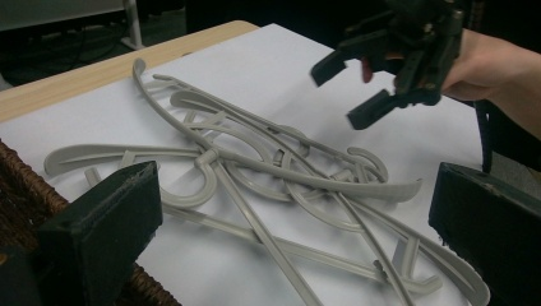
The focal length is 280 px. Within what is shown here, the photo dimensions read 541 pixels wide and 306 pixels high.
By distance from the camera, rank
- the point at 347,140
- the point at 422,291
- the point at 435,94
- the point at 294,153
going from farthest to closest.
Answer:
1. the point at 347,140
2. the point at 294,153
3. the point at 422,291
4. the point at 435,94

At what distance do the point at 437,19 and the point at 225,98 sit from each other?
0.930 feet

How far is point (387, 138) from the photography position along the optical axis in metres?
0.423

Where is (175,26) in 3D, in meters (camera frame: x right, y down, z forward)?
(-0.752, -1.007, 2.180)

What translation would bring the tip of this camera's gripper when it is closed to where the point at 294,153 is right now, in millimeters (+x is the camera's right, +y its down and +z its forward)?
(20, -7, 241)

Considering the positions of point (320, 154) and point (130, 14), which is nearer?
point (320, 154)

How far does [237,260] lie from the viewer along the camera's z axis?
24.7 centimetres

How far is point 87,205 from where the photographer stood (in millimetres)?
61

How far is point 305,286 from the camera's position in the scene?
0.220 m

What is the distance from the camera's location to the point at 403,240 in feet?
0.953

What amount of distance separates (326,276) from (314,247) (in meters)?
0.028

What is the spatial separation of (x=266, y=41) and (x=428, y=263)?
506 millimetres

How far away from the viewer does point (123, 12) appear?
6.533 ft

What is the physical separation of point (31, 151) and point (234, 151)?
216mm

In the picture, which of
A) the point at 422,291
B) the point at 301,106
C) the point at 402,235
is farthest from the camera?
the point at 301,106

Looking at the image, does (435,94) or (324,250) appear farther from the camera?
(324,250)

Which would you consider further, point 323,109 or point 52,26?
point 52,26

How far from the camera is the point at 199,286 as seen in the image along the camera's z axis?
0.744ft

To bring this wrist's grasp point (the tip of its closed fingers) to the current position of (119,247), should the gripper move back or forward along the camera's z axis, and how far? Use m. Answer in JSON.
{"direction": "back", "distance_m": 0.047}

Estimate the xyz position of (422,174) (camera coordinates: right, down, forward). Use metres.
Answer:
(0.209, 0.029, 0.379)

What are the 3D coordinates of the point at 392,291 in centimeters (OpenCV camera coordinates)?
(11.1, 12.6, 25.0)

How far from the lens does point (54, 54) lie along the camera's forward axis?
162.3cm

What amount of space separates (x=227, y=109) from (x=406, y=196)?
9.90 inches

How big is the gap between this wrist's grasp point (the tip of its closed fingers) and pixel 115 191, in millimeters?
67

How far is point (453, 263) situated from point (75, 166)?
0.388m

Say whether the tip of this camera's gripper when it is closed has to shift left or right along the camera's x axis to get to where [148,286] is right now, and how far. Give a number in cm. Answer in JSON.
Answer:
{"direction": "left", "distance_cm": 5.6}

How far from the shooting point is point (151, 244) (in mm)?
244
